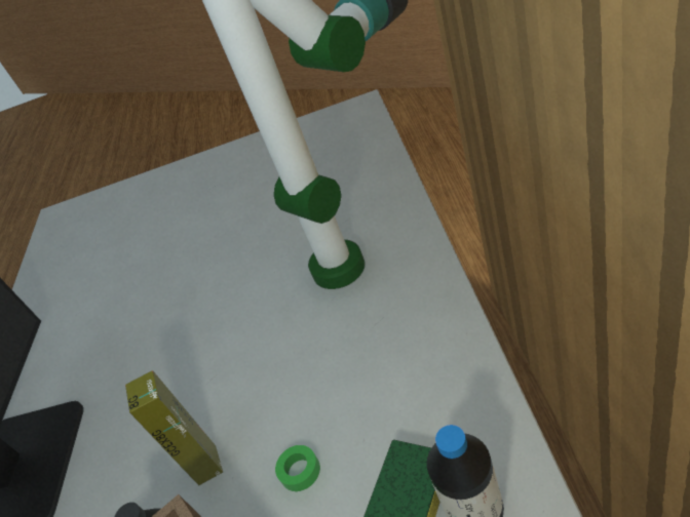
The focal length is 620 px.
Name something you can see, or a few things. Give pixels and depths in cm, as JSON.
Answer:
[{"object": "bottle", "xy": [463, 475], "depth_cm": 62.5}, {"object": "box", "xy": [173, 427], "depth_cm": 77.8}]

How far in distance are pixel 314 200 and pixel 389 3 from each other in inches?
12.19

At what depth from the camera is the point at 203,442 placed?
33.11 inches

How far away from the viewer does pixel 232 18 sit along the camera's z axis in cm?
76.7

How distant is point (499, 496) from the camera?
0.686 m

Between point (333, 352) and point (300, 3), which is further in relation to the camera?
point (333, 352)

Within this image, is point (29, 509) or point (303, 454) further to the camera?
point (29, 509)

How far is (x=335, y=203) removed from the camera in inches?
38.36

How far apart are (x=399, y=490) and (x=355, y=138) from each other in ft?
2.808

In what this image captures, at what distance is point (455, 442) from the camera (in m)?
0.617

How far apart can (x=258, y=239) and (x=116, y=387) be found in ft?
1.232

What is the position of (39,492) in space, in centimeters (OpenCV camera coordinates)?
(-44.7, 34.4, 92.0)

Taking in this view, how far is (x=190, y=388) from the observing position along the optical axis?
3.264 ft

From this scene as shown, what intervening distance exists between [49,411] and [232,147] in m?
0.753

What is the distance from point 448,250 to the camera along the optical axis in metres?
1.047

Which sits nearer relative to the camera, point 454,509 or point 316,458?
point 454,509

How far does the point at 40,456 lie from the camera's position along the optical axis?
0.970m

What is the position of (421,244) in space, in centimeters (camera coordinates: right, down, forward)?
(13.3, -2.4, 107.7)
